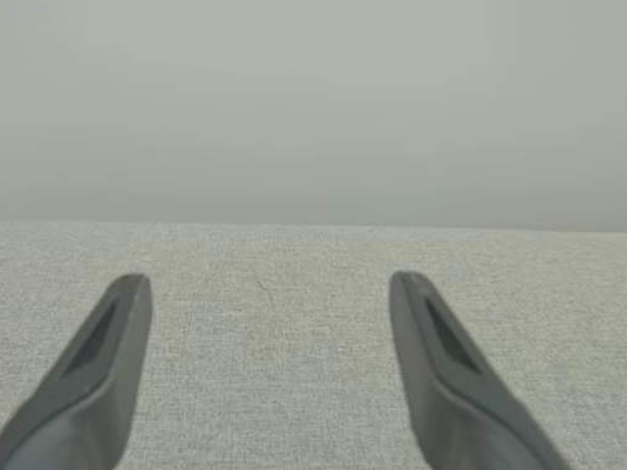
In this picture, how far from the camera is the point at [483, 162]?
0.695 metres or so.
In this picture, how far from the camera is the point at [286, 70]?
0.638 metres or so.
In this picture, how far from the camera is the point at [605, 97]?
0.657 metres or so.
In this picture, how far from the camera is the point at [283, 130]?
0.672 metres or so.
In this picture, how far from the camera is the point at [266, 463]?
0.269 metres or so.
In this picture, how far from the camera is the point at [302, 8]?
0.606 metres or so.
